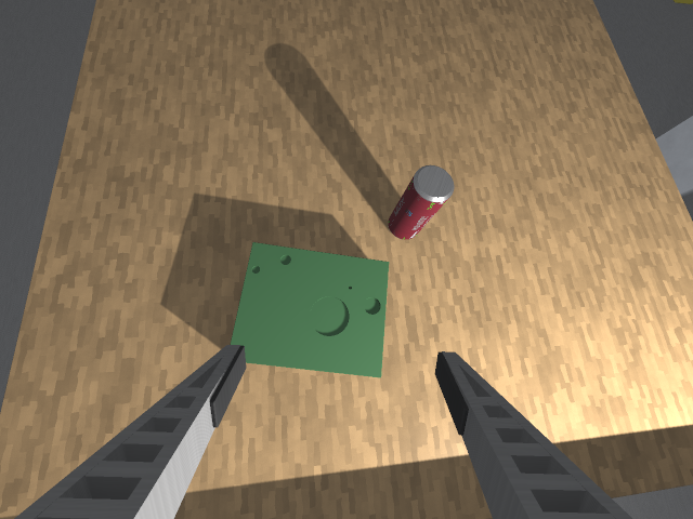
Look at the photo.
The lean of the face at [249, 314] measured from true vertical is 90°.
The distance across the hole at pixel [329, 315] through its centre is 5 cm.
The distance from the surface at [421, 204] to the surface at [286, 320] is 22 cm.
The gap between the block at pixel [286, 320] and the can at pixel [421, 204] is 6 cm.
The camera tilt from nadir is 19°.
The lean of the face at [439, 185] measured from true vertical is 90°.
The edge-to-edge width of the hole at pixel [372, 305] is 2 cm.
